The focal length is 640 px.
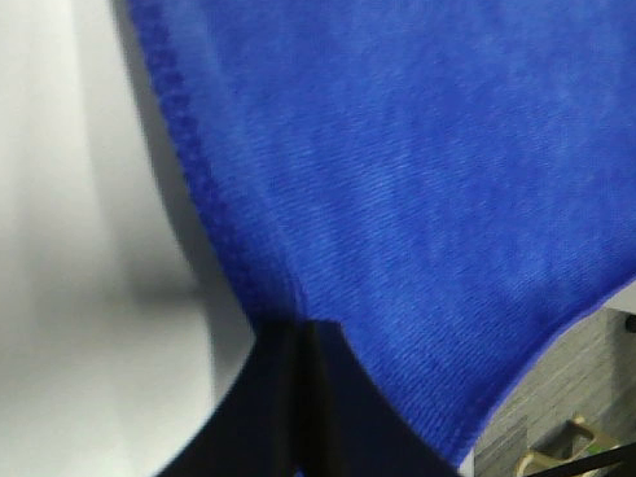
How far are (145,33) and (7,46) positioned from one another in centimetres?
2.4

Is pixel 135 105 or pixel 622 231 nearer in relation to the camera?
pixel 135 105

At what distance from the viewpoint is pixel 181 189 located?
0.435 feet

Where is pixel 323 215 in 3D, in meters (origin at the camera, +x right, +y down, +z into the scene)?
(0.001, -0.005, 0.149)

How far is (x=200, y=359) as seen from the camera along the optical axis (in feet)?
0.47

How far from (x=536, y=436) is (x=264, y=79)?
1709 mm

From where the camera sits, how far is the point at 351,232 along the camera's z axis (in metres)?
0.16

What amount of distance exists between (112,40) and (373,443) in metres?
0.09

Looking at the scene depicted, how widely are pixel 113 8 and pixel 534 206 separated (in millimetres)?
150

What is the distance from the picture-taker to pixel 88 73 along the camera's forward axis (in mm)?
115

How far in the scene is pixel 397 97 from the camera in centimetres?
16.2

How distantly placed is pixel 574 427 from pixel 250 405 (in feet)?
6.25

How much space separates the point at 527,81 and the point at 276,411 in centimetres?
15.3

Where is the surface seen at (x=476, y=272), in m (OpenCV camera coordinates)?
(0.047, 0.010, 0.195)

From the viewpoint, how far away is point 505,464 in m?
1.58

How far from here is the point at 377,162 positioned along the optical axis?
0.523 feet

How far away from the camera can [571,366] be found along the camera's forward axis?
5.675 feet

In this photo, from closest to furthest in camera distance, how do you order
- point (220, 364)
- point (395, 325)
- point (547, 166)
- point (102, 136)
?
point (102, 136), point (220, 364), point (395, 325), point (547, 166)

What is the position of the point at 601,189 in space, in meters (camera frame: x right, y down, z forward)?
(0.105, -0.018, 0.242)

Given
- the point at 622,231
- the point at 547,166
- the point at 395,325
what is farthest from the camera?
the point at 622,231

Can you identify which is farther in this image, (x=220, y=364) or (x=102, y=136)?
(x=220, y=364)

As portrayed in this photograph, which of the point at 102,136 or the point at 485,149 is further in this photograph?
the point at 485,149

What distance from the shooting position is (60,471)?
0.418ft
